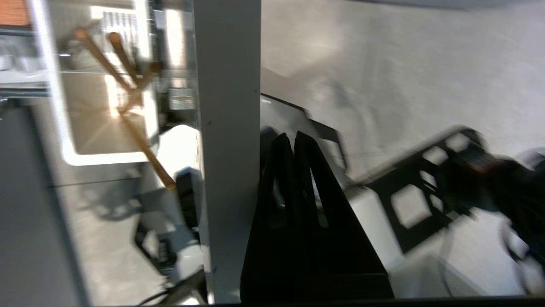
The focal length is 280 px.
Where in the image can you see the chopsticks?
[138, 137]

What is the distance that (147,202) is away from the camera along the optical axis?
59.9 cm
